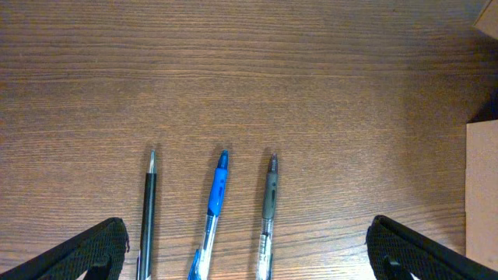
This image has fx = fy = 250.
The forward offset of the blue pen @ (203, 252) from the gripper's fingertips along the tool axis is 8 cm.
The alignment correction needed for the grey pen @ (265, 257) in the gripper frame is 1 cm right and 12 cm down.
In the photo, the black pen @ (144, 260) is found to the left of the gripper.
The left-right offset of the cardboard @ (481, 172) with respect to the end effector is 22 cm right.
Pointing the fingers straight at the blue pen @ (203, 252) calls for a shift of 4 cm left and 11 cm down.
In the wrist camera image, the vertical offset of the black pen @ (144, 260) from the gripper's pointing line is 11 cm down.
